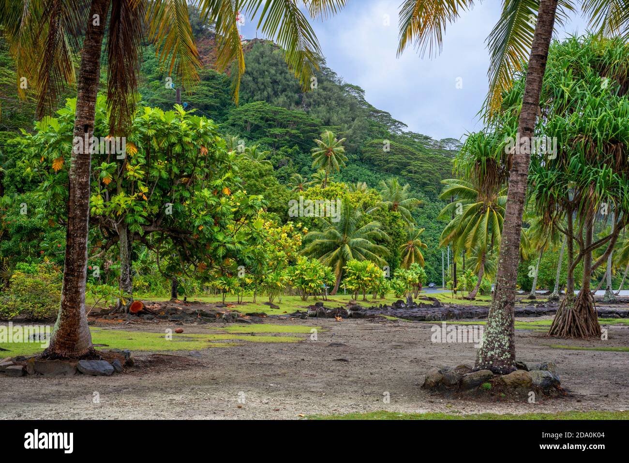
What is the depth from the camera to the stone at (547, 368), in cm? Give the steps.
Edge pixels: (538, 366), (557, 373)
Physical size parallel to the image plane ~ 29.9 cm
Apparent size = sqrt((557 - 538)**2 + (373 - 366)**2) = 20 px
Focal length ~ 540 px
Distance from the camera = focal length * physical size / apparent size = 540 * 29.9 / 20 = 807.3 cm
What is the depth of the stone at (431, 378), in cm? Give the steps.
Edge pixels: (437, 368), (429, 389)
Physical size parallel to the image plane ~ 30.9 cm
Apparent size = sqrt((437 - 429)**2 + (389 - 368)**2) = 22 px
Distance from the camera = focal length * physical size / apparent size = 540 * 30.9 / 22 = 758.5 cm
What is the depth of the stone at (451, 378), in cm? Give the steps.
Edge pixels: (441, 379), (461, 379)
Physical size parallel to the image plane ~ 26.4 cm
Apparent size = 461 - 441 = 20 px
Distance from the camera = focal length * physical size / apparent size = 540 * 26.4 / 20 = 712.8 cm
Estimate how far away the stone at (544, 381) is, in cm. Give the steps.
Edge pixels: (531, 380), (559, 380)
Physical size parallel to the image plane ~ 35.7 cm
Apparent size = 559 - 531 = 28 px
Distance from the camera = focal length * physical size / apparent size = 540 * 35.7 / 28 = 688.5 cm
